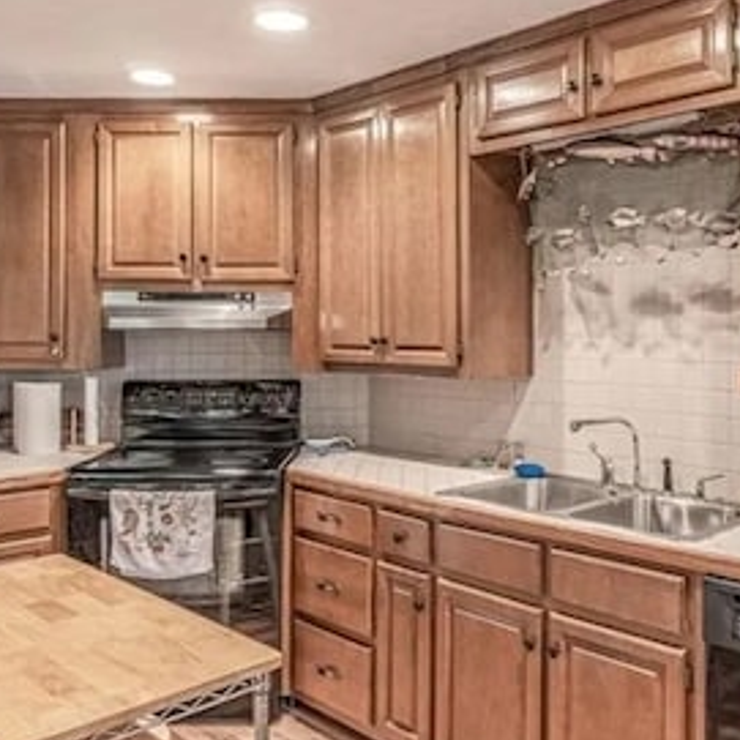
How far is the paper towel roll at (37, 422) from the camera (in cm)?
343.4
